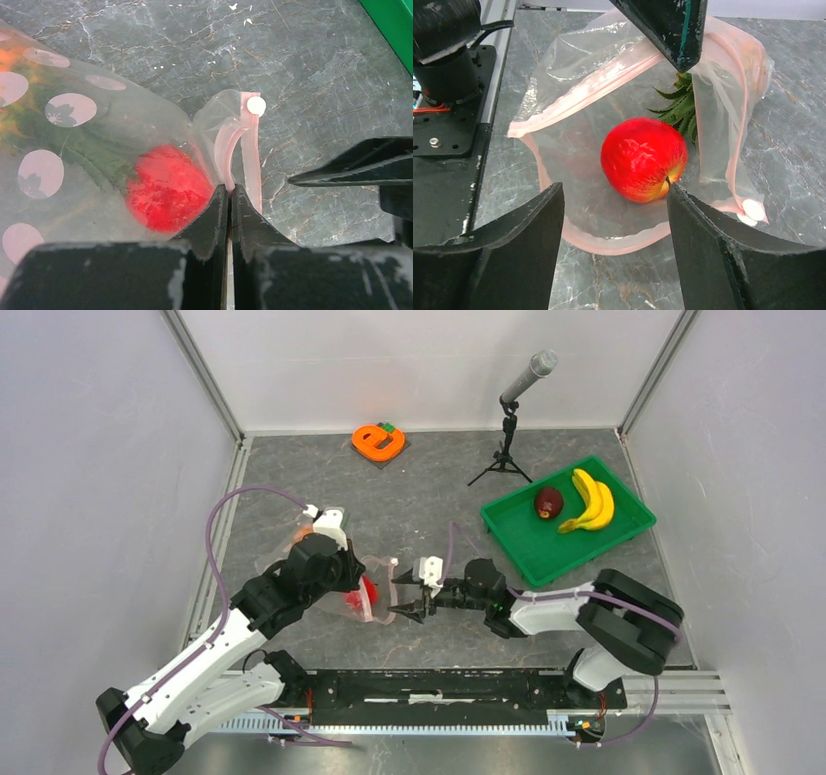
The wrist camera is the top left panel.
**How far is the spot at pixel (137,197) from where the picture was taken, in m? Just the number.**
0.271

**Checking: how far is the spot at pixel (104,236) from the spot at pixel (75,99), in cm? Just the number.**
14.0

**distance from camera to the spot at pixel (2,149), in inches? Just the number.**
10.9

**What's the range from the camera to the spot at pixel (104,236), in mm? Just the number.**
290

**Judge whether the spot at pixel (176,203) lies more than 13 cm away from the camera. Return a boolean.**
True

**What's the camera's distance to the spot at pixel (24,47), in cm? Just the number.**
29.1

